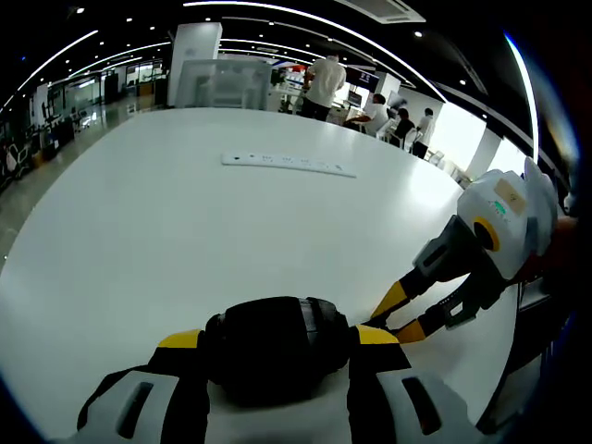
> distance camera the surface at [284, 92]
roughly 2660 mm
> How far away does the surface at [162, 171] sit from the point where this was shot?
roughly 275 mm
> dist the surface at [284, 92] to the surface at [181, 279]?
roughly 3479 mm
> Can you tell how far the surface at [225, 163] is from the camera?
roughly 327 mm
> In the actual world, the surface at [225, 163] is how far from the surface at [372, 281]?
roughly 302 mm
